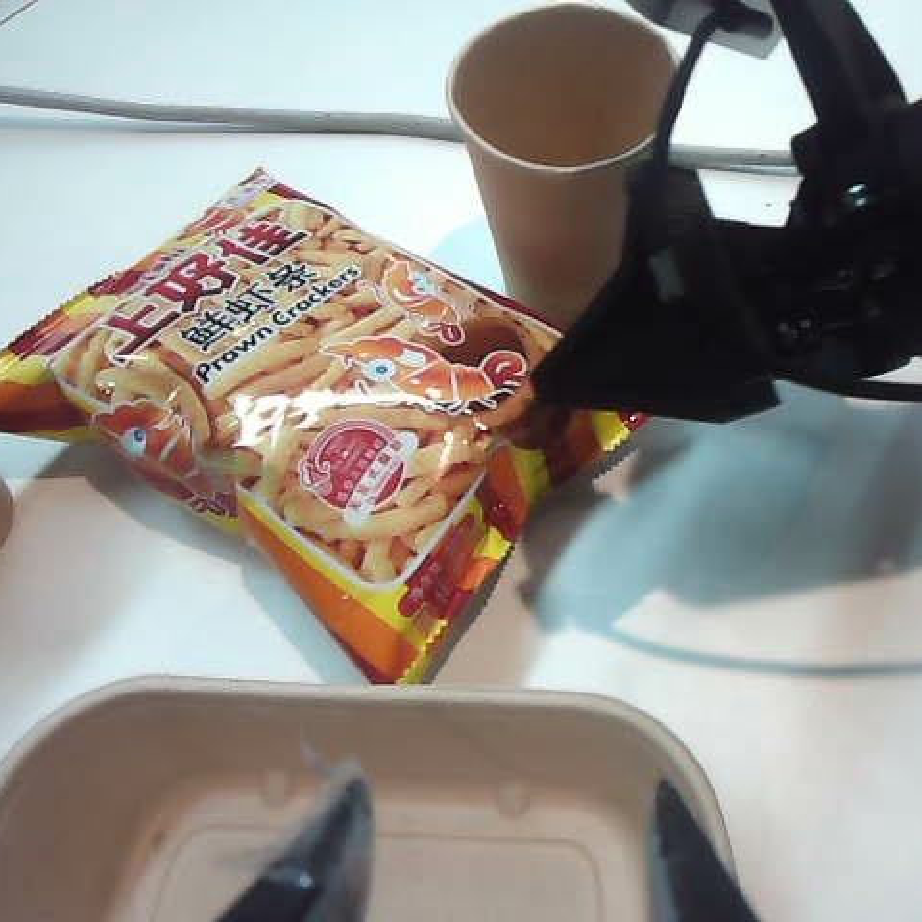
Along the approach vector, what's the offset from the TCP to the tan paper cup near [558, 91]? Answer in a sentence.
Projected onto the approach axis, the distance from the fingertips to the tan paper cup near [558, 91] comes to 26 centimeters.
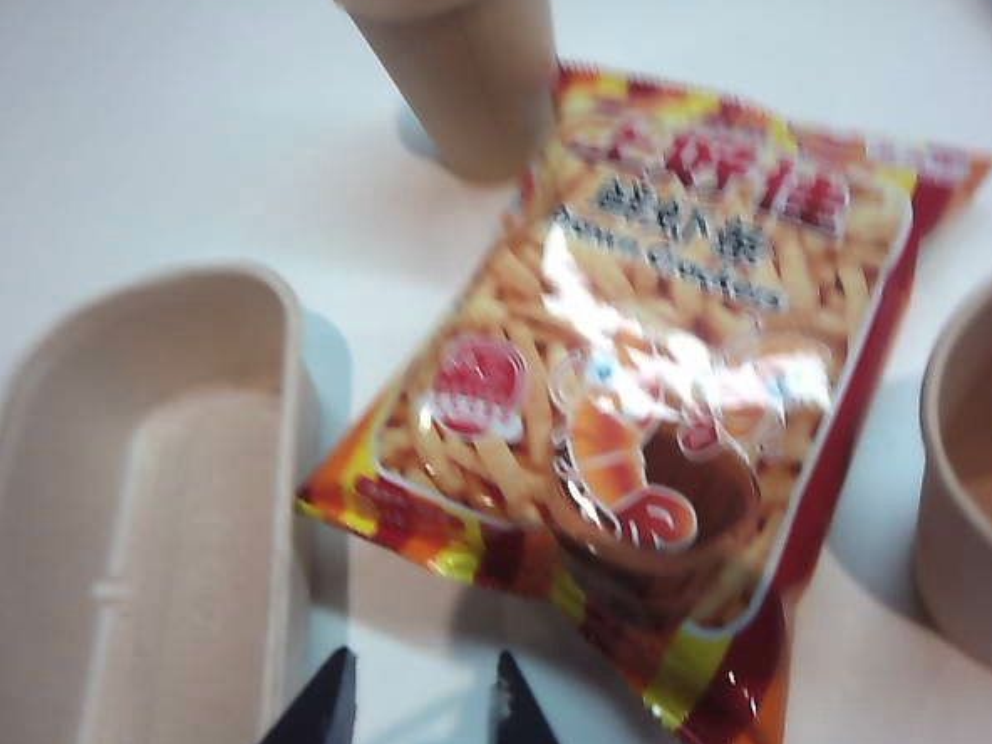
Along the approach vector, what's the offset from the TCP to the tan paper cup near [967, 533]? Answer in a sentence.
Projected onto the approach axis, the distance from the fingertips to the tan paper cup near [967, 533] comes to 3 centimeters.
